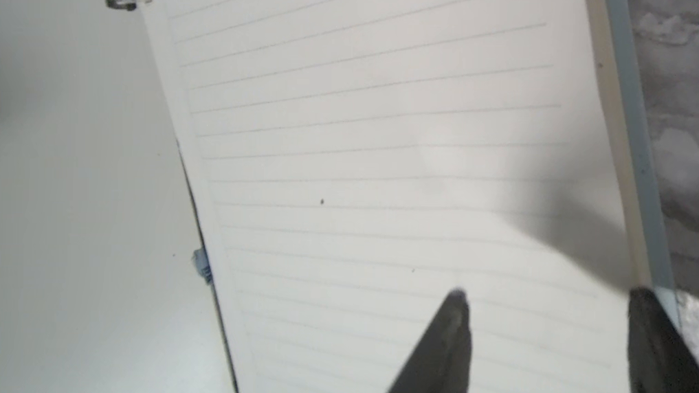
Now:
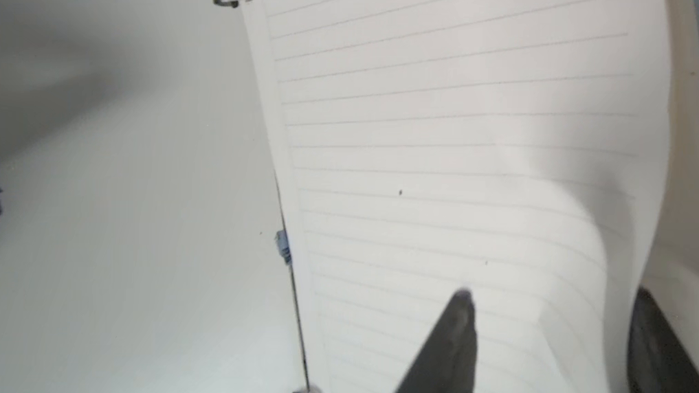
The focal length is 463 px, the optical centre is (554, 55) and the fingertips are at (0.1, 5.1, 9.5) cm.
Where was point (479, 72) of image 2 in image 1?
[397, 70]
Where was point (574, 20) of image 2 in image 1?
[492, 11]
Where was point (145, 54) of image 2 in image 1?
[31, 64]
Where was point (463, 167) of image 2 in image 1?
[383, 171]
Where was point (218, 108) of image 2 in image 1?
[124, 120]
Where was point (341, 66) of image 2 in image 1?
[251, 70]
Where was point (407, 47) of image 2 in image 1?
[318, 46]
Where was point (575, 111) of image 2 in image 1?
[497, 107]
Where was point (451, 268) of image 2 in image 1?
[380, 278]
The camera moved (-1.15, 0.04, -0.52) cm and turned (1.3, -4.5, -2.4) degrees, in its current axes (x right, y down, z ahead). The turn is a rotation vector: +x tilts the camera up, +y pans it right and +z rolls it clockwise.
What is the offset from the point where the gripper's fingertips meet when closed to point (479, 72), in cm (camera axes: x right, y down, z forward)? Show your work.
Same point in image 1: (397, 70)
Lens distortion: small
Corrected for the turn = (397, 70) rotated by (-1.3, 4.5, 2.4) degrees = (436, 74)
Parallax in x = 436 - 479 = -43 px
Pixels from centre = 436 - 554 = -118 px
Depth = (focal length × move right - pixels from centre × move ahead) / parallax = (463 × (-1.15) - (-118) × (-0.52)) / (-43) = (-532.45 - 61.36) / (-43) = -593.81 / (-43) = 13.8 cm
Right of the camera = (x - centre x) × depth / focal length = (479 - 554) × 13.8 / 463 = -2.2 cm
Down from the camera = (y - centre y) × depth / focal length = (72 - 55) × 13.8 / 463 = 0.5 cm
Offset = (right, down, depth) - fingertips = (-2.2, 0.5, 13.8) - (0.1, 5.1, 9.5) = (-2.3, -4.6, 4.3) cm
Between the fingers? no
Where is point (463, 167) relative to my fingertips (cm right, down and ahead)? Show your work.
Same point in image 1: (383, 171)
Lens distortion: small
Corrected for the turn = (383, 171) rotated by (-1.3, 4.5, 2.4) degrees = (418, 173)
Parallax in x = 418 - 463 = -45 px
Pixels from centre = 418 - 554 = -136 px
Depth = (focal length × move right - pixels from centre × move ahead) / parallax = (463 × (-1.15) - (-136) × (-0.52)) / (-45) = (-532.45 - 70.72) / (-45) = -603.17 / (-45) = 13.4 cm
Right of the camera ≈ -2.6 cm
Down from the camera ≈ 3.0 cm
Offset = (right, down, depth) - fingertips = (-2.6, 3.0, 13.4) - (0.1, 5.1, 9.5) = (-2.7, -2.1, 3.9) cm
Between the fingers? no
